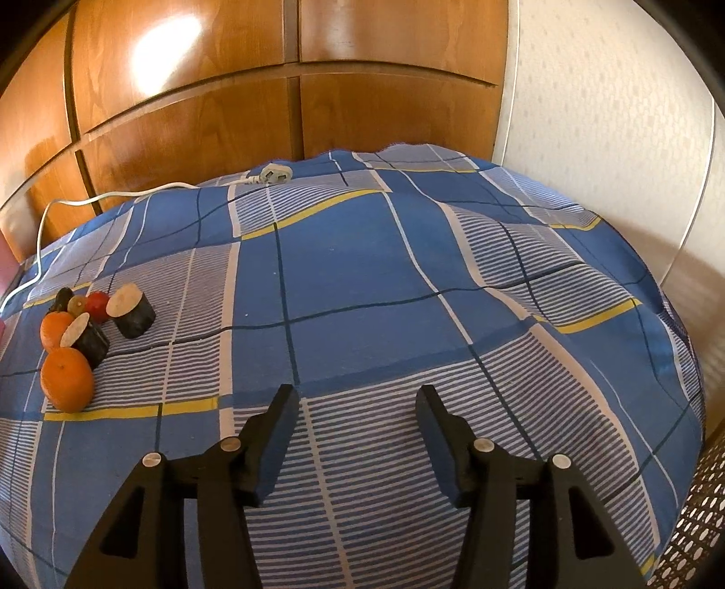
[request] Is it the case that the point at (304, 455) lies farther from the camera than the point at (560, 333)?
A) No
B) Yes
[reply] A)
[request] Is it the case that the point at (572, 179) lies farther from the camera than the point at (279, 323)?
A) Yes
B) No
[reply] A)
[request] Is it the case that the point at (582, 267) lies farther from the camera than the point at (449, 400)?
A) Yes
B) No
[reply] A)
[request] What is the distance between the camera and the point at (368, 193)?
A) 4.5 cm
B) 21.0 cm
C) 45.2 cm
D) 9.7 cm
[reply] B)
